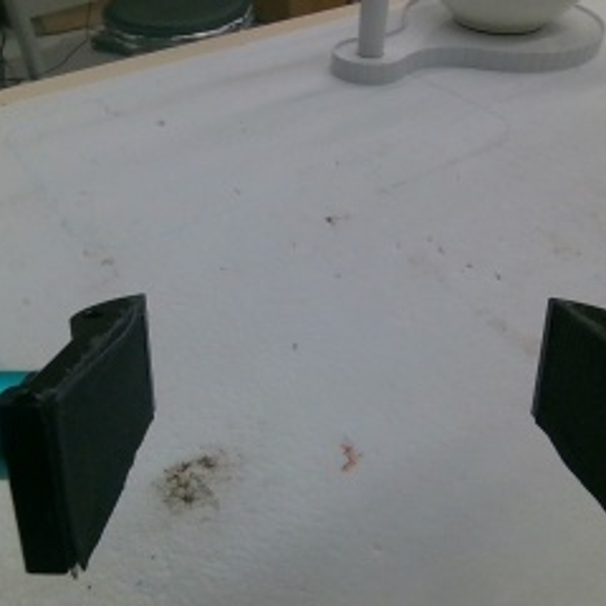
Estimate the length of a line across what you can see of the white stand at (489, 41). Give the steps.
Physical span ≈ 20.8 cm
Edges: (344, 41), (599, 41)
Span in the image = 599 - 344 = 255 px
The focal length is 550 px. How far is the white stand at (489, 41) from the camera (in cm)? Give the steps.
Depth = focal length · physical span / span in the image = 550 · 20.8 / 255 = 44.9 cm
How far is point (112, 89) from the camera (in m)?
0.423
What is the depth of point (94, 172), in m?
0.335
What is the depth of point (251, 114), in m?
0.391
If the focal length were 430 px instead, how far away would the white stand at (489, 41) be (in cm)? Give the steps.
Depth = focal length · physical span / span in the image = 430 · 20.8 / 255 = 35.1 cm
